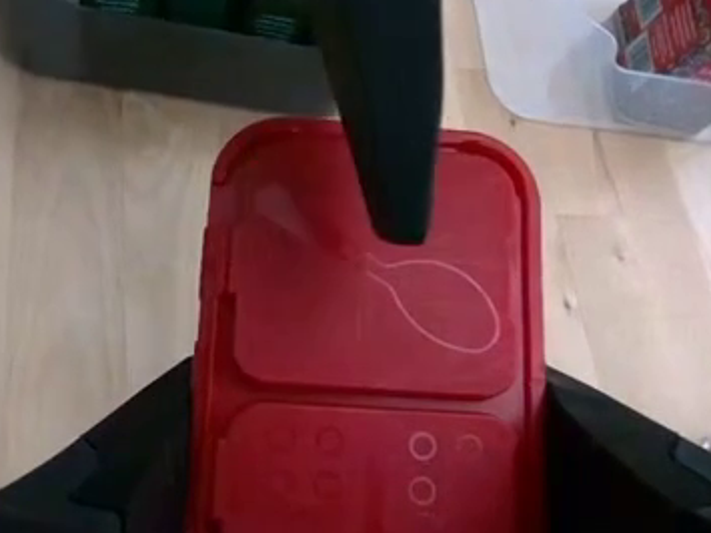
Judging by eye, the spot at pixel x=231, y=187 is 89 millimetres from the camera.
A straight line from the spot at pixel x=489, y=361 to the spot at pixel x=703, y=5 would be 355 millimetres long.
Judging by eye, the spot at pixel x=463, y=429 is 85 millimetres from the camera.
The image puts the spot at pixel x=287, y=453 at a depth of 81 millimetres.
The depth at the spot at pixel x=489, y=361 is 87 millimetres.
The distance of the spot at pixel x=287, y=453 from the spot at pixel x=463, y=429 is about 23 millimetres.
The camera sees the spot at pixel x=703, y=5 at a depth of 362 millimetres.
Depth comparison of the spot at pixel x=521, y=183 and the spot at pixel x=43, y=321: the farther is the spot at pixel x=43, y=321.
